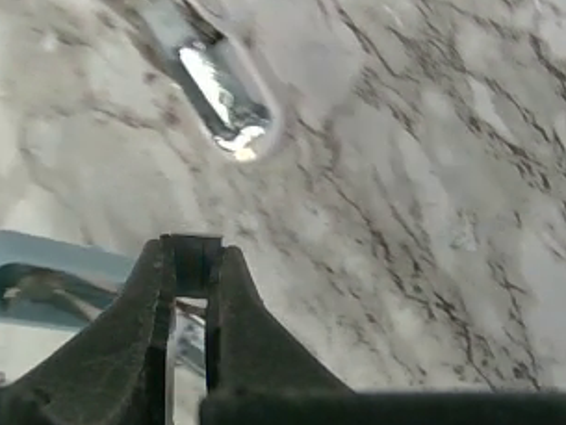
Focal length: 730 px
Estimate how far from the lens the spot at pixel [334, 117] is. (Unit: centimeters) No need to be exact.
23 cm.
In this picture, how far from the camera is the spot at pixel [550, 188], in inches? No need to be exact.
8 in.
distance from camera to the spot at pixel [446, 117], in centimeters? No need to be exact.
22 cm.
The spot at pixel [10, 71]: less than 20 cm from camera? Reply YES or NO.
NO.
